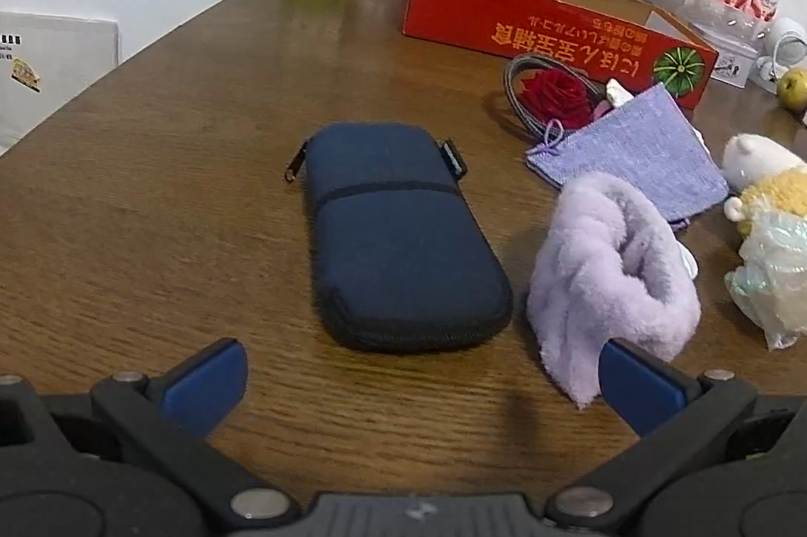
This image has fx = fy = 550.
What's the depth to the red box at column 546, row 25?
51.1 centimeters
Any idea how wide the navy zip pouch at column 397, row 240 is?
6.9 centimeters
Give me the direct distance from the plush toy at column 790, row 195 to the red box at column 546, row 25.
30.3 centimeters
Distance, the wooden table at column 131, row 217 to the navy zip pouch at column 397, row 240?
12.7 centimeters
